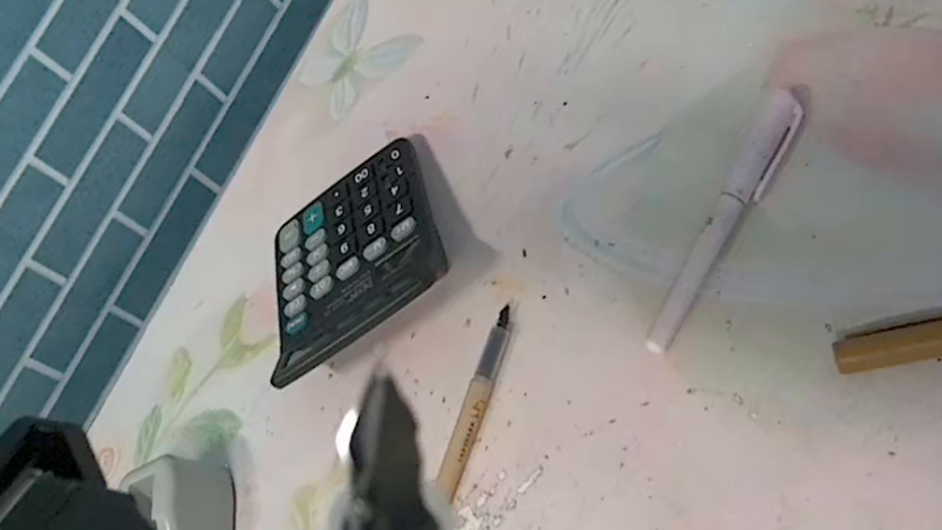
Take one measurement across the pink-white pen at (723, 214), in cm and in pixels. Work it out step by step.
Physical span ~ 13.8 cm
Opposite edges: (647, 346), (793, 95)
Span in the image = sqrt((793 - 647)**2 + (346 - 95)**2) = 290 px
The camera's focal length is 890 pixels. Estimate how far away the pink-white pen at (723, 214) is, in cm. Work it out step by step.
Distance = focal length * physical span / span in the image = 890 * 13.8 / 290 = 42.4 cm
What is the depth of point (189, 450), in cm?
59.5
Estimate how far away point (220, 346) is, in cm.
62.6
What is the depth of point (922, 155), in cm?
39.8
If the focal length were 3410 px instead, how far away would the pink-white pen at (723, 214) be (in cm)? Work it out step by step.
Distance = focal length * physical span / span in the image = 3410 * 13.8 / 290 = 162.3 cm
